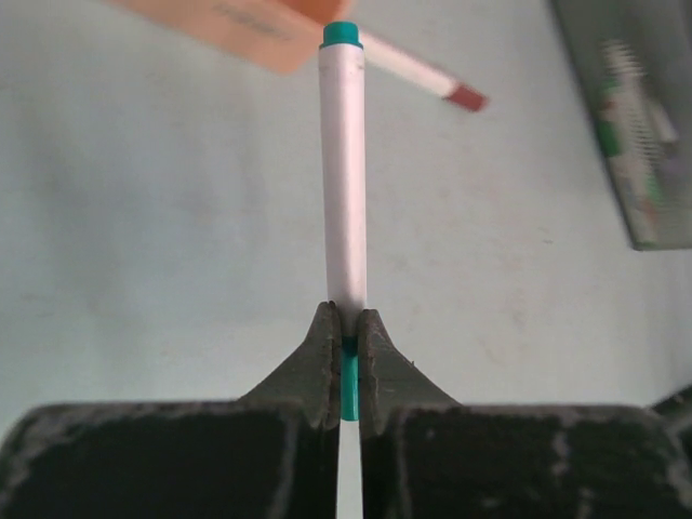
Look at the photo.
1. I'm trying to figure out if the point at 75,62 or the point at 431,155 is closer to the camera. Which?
the point at 75,62
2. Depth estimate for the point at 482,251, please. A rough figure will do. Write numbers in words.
thirty centimetres
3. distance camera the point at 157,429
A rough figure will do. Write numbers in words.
three centimetres
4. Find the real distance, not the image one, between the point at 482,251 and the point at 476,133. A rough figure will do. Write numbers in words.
eight centimetres
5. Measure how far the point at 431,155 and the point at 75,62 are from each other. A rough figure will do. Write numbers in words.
eighteen centimetres
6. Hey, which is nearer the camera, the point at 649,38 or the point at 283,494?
the point at 283,494
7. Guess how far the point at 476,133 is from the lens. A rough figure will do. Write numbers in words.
thirty centimetres
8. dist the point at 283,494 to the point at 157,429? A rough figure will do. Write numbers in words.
one centimetre
